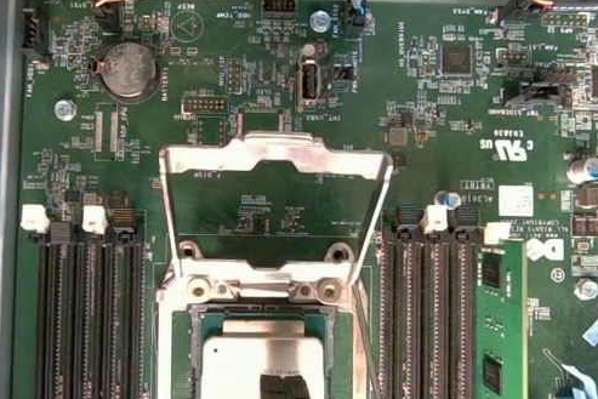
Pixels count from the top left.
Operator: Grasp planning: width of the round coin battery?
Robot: I'd estimate 21 mm.
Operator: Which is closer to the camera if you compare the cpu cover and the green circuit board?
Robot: The cpu cover is nearer.
